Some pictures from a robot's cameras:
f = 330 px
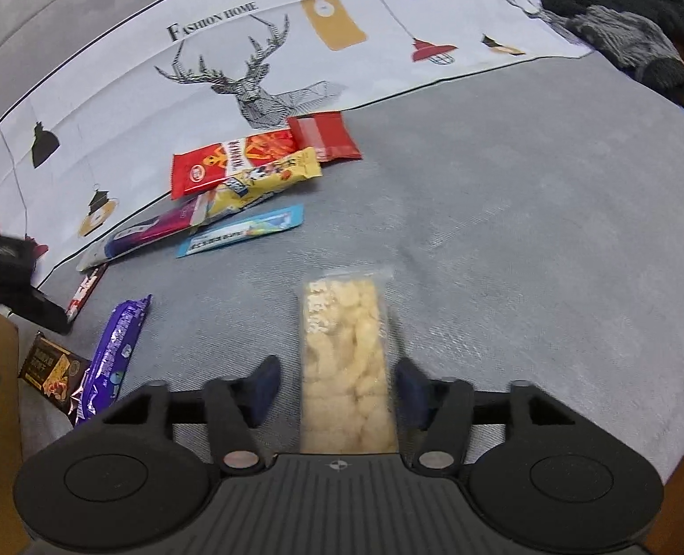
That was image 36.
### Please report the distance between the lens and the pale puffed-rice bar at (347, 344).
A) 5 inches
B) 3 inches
A

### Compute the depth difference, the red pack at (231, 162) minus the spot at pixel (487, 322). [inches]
4 inches

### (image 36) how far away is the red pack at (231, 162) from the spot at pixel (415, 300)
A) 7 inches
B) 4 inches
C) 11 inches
A

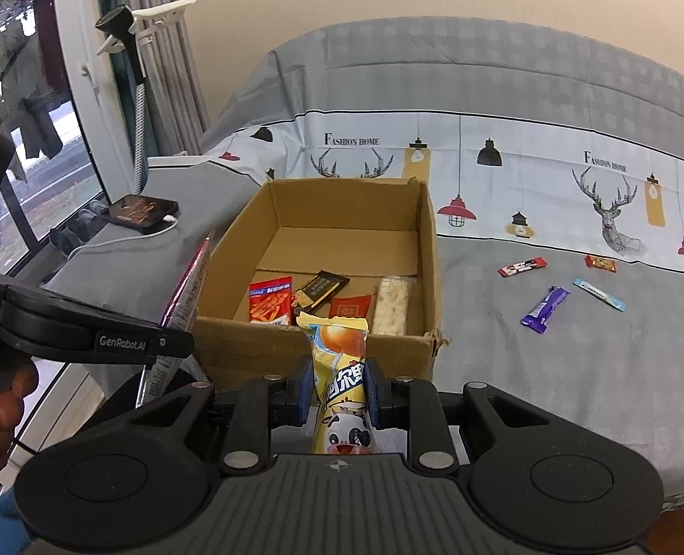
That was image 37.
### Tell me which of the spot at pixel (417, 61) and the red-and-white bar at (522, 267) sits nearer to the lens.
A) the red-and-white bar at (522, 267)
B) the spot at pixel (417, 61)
A

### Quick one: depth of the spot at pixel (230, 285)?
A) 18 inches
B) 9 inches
A

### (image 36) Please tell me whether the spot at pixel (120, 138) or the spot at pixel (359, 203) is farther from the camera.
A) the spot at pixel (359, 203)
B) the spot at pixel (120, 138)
B

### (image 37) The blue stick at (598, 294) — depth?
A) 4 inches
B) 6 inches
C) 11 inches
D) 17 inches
D

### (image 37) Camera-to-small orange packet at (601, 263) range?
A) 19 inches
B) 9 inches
A

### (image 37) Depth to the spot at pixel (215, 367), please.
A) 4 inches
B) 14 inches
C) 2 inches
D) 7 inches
B

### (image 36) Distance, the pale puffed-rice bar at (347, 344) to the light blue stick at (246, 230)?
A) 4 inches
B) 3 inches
A

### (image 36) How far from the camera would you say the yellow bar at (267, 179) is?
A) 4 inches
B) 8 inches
B

